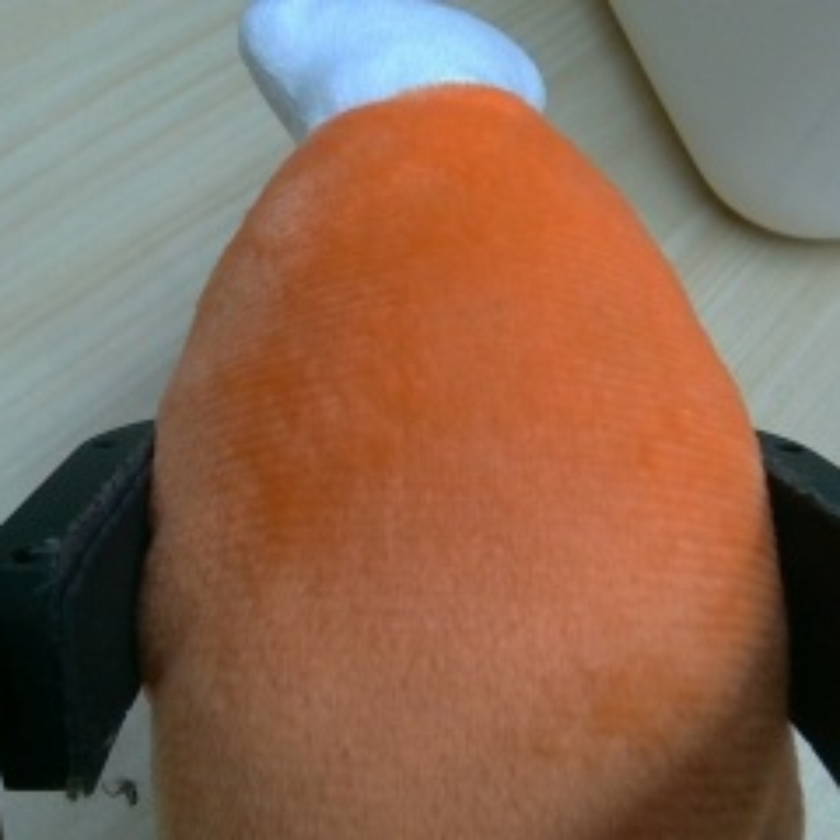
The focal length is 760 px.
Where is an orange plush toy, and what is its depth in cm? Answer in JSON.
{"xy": [463, 631], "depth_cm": 6.2}
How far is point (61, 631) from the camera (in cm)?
6.5
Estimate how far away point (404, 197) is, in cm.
7.8
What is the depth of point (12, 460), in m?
0.165
